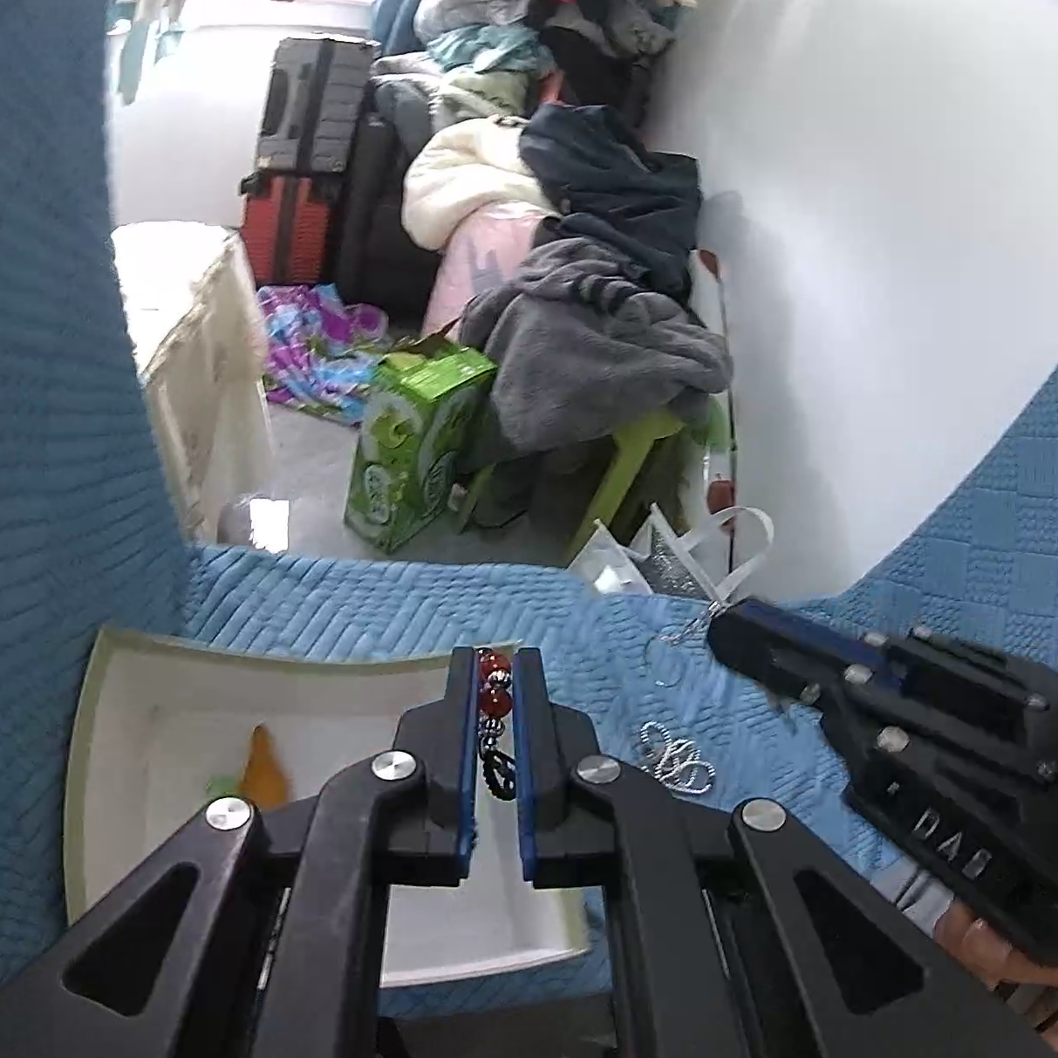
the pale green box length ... 375 millimeters
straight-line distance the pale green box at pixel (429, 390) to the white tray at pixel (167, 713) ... 564 millimeters
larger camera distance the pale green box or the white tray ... The pale green box
